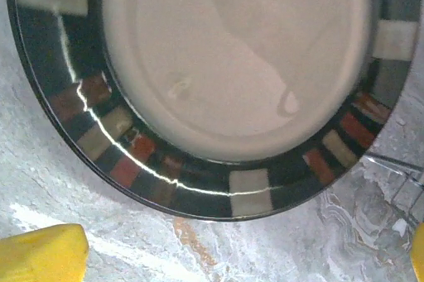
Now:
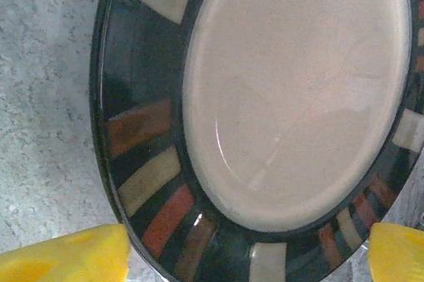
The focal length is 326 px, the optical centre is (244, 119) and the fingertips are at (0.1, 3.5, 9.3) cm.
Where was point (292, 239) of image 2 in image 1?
[273, 164]
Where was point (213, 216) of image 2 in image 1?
[178, 155]
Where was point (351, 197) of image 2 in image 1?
[337, 118]
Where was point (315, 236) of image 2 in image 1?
[300, 159]
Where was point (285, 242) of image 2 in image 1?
[265, 168]
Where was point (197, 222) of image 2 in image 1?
[163, 161]
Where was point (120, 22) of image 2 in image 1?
[32, 30]
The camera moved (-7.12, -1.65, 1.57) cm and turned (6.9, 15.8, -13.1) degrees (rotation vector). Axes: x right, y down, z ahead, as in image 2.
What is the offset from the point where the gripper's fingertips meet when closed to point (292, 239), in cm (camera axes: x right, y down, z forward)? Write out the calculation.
Same point in image 1: (273, 164)
Lens distortion: small
Without the rotation = (273, 164) rotated by (-6.9, -15.8, 13.1) degrees = (166, 201)
Shift in x = 166 - 292 = -126 px
Pixels from centre = 166 - 244 = -78 px
Depth = (focal length × move right - pixels from centre × move ahead) / shift = (326 × (-7.12) - (-78) × 1.57) / (-126) = (-2321.12 - (-122.46)) / (-126) = -2198.66 / (-126) = 17.4 cm
Right of the camera = (x - centre x) × depth / focal length = (292 - 244) × 17.4 / 326 = 2.6 cm
Down from the camera = (y - centre y) × depth / focal length = (239 - 119) × 17.4 / 326 = 6.4 cm
Offset = (right, down, depth) - fingertips = (2.6, 6.4, 17.4) - (0.1, 3.5, 9.3) = (2.5, 2.9, 8.1) cm
Is that point where the fingertips would close? no
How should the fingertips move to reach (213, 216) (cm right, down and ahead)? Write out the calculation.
Same point in image 1: (178, 155)
Lens distortion: small
Without the rotation = (178, 155) rotated by (-6.9, -15.8, 13.1) degrees = (62, 172)
Shift in x = 62 - 213 = -151 px
Pixels from centre = 62 - 244 = -182 px
Depth = (focal length × move right - pixels from centre × move ahead) / shift = (326 × (-7.12) - (-182) × 1.57) / (-151) = (-2321.12 - (-285.74)) / (-151) = -2035.38 / (-151) = 13.5 cm
Right of the camera = (x - centre x) × depth / focal length = (213 - 244) × 13.5 / 326 = -1.3 cm
Down from the camera = (y - centre y) × depth / focal length = (216 - 119) × 13.5 / 326 = 4.0 cm
Offset = (right, down, depth) - fingertips = (-1.3, 4.0, 13.5) - (0.1, 3.5, 9.3) = (-1.4, 0.5, 4.2) cm
Is that point where the fingertips would close? no
